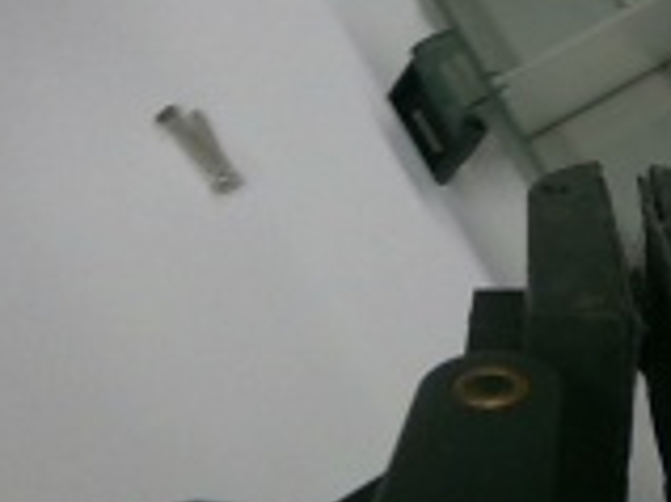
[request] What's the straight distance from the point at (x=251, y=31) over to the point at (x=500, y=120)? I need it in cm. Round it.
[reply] Approx. 9 cm.
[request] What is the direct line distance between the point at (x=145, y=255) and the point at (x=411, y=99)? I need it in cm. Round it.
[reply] Approx. 8 cm.
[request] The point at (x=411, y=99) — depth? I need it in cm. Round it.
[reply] Approx. 23 cm.
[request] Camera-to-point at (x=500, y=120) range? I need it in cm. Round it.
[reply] Approx. 19 cm.
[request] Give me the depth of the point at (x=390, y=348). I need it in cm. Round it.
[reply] Approx. 23 cm.
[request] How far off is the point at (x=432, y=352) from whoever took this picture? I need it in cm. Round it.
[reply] Approx. 22 cm.
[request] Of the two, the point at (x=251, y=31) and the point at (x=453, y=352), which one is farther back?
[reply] The point at (x=251, y=31).
